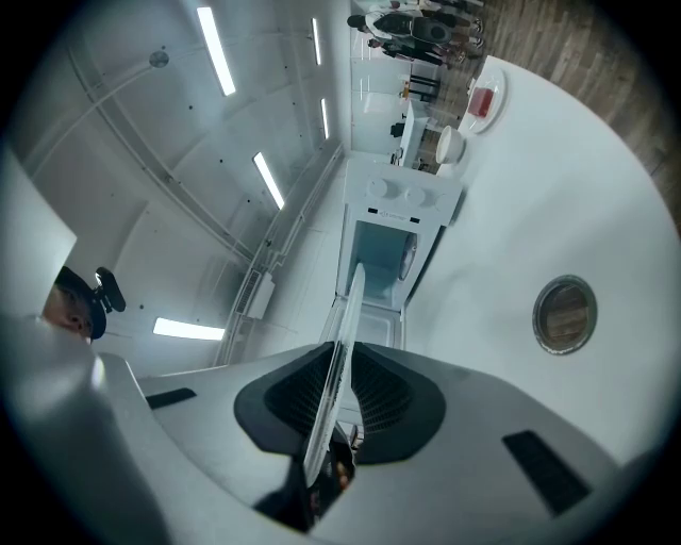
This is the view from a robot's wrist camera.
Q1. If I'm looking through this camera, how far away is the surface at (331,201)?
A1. The surface at (331,201) sits about 435.0 centimeters away.

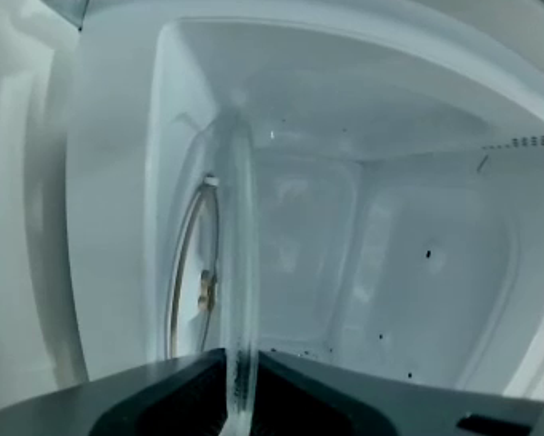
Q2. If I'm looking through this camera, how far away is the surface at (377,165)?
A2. The surface at (377,165) sits about 26.8 centimeters away.

